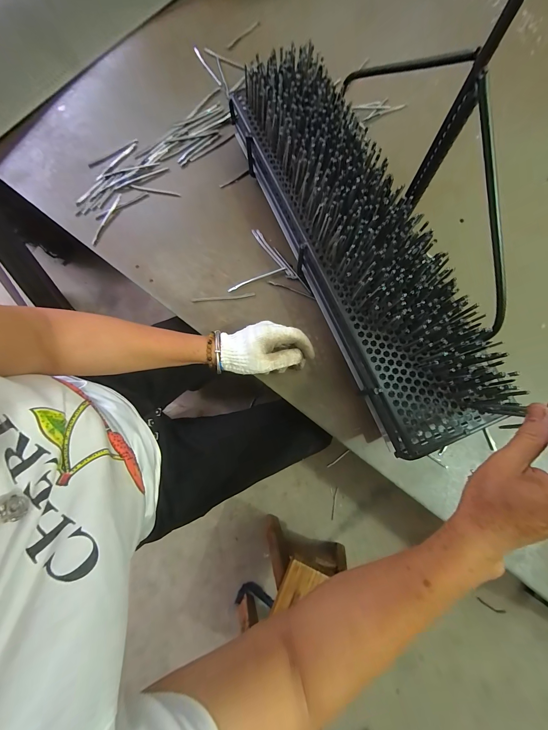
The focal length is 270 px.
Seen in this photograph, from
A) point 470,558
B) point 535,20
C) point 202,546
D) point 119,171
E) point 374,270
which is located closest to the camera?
point 470,558

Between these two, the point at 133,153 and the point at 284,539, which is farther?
the point at 284,539

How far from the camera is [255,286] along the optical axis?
1.466 ft

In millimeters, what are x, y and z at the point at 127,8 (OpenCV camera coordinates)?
(-310, -752, 561)

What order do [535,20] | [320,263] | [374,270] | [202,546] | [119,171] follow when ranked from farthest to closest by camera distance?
[202,546], [535,20], [119,171], [320,263], [374,270]

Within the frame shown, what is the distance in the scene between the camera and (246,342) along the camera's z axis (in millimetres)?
365

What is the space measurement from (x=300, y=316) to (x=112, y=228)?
0.377 m

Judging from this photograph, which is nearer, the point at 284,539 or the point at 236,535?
the point at 284,539

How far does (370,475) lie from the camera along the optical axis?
0.881 metres

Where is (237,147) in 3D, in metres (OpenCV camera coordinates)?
(-0.070, -0.418, 0.512)

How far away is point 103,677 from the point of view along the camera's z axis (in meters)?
0.159

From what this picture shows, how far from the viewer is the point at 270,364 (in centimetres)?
36.7

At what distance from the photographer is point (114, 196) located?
49.0cm

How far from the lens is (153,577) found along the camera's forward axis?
844 mm

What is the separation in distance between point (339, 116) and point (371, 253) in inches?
8.29

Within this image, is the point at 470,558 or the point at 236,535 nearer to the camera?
the point at 470,558

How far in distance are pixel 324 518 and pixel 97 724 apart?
33.77 inches

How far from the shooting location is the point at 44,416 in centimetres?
23.9

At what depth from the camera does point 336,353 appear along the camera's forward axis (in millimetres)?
411

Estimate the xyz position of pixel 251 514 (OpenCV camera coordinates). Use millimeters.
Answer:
(-75, 497, 887)

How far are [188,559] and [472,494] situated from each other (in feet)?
3.002

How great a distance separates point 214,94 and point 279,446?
704mm

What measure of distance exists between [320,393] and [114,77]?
2.466 ft
